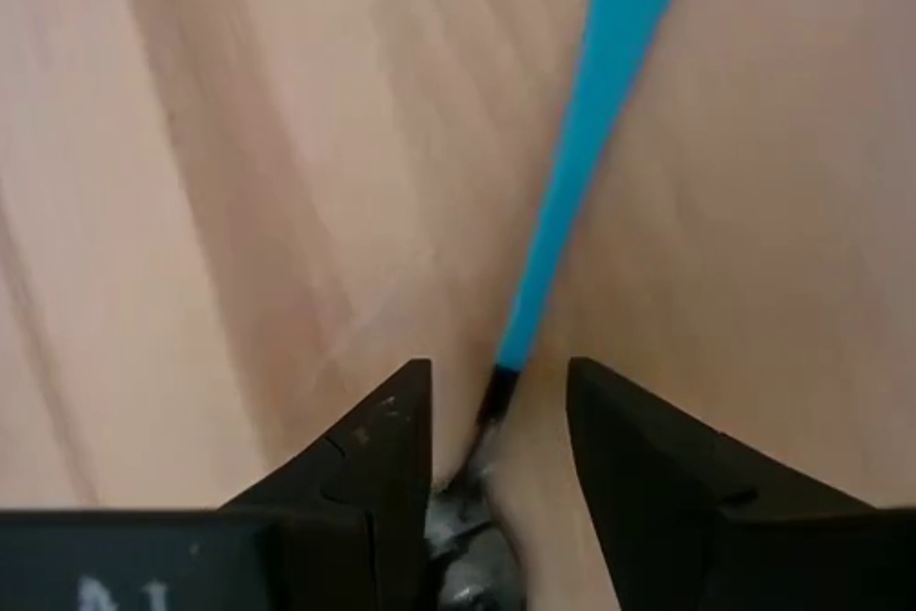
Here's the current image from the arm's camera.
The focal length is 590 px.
fingertips → the blue handle ... 7.4 centimetres.
